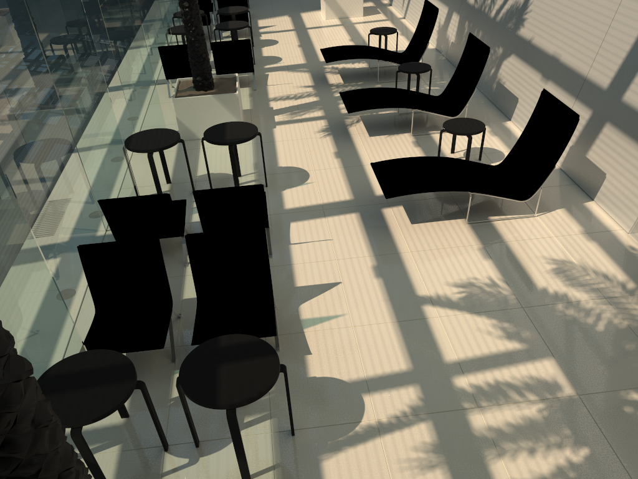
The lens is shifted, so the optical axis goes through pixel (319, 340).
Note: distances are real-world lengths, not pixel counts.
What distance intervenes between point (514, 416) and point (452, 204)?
3368 millimetres

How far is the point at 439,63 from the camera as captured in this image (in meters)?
11.0

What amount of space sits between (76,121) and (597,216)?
592 cm

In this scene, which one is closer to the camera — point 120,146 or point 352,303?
point 352,303

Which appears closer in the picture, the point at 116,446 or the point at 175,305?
the point at 116,446

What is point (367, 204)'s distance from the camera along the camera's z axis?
6.81m

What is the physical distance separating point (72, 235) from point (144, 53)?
3.93 meters

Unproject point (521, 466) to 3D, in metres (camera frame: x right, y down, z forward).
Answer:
(1.44, 0.90, 3.88)

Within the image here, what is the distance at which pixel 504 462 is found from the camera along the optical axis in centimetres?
391

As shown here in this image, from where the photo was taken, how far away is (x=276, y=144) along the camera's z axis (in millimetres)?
8341

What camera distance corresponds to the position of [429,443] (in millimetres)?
4065

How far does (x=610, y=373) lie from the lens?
14.8 ft

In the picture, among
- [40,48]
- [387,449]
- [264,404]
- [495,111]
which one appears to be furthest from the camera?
[495,111]

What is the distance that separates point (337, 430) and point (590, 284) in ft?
10.1

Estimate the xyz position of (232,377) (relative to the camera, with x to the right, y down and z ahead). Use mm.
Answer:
(-571, 244, 3597)

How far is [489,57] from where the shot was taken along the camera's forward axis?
30.8 ft

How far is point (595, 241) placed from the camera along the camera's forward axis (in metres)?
5.97

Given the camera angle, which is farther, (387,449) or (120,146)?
(120,146)

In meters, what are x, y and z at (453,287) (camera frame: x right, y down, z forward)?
(1.35, -0.53, 5.47)

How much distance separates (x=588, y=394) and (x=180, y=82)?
7852 millimetres

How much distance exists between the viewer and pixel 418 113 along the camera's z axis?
29.6 feet

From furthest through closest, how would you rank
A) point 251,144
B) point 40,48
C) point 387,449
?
point 251,144
point 40,48
point 387,449

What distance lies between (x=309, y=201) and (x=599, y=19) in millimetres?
4180
